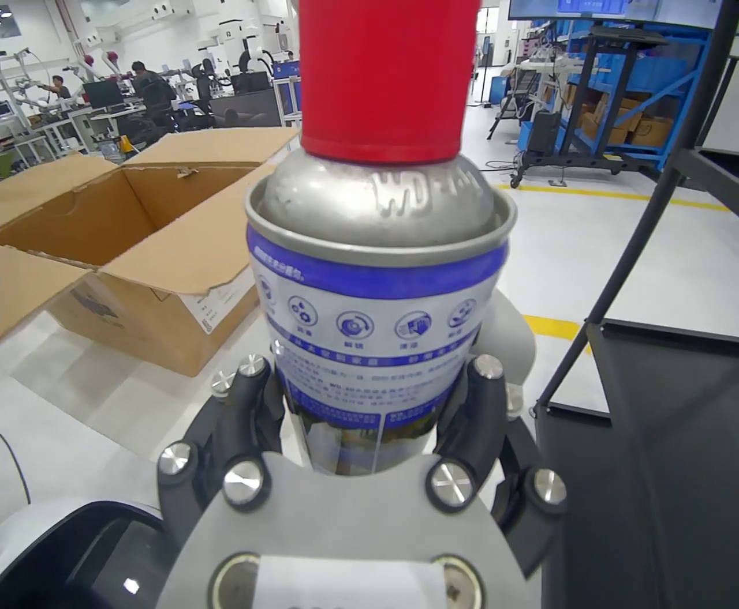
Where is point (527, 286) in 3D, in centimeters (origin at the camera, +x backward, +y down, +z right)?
(-129.5, -4.7, 81.9)

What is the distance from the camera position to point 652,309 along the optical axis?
3.594 ft

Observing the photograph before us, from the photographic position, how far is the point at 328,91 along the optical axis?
0.051 m

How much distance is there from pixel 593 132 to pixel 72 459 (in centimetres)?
376.1

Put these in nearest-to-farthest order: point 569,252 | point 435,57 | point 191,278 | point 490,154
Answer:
point 435,57 → point 191,278 → point 569,252 → point 490,154

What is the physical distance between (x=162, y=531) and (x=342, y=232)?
0.736 metres

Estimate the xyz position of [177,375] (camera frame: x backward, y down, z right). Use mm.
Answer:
(-328, 95, -217)

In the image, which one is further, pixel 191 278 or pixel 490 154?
pixel 490 154

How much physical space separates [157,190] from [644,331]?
979mm

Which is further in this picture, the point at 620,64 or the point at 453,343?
the point at 620,64

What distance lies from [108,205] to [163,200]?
0.276 ft

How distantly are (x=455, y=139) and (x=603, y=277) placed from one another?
1.707 meters

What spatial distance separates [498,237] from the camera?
0.057m

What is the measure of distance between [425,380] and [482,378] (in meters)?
0.021

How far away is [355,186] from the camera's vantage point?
0.054 m

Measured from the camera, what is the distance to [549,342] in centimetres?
106.0

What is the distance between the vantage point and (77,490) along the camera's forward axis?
79.3 centimetres

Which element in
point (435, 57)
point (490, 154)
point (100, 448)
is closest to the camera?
point (435, 57)

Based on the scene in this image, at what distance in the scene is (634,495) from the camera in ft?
1.128

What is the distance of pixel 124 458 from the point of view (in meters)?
0.859

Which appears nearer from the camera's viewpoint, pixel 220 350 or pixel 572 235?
pixel 220 350

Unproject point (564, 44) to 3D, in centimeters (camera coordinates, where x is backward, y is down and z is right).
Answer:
(-250.9, -260.4, 214.2)

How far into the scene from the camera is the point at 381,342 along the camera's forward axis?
62mm
